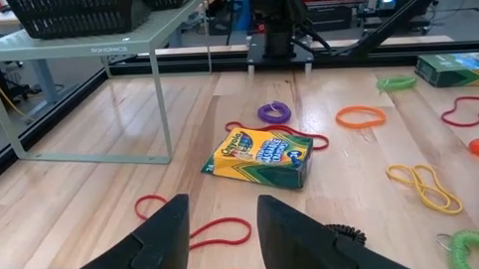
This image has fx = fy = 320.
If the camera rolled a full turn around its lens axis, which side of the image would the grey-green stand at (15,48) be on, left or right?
left
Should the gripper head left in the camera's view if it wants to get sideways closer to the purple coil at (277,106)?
no
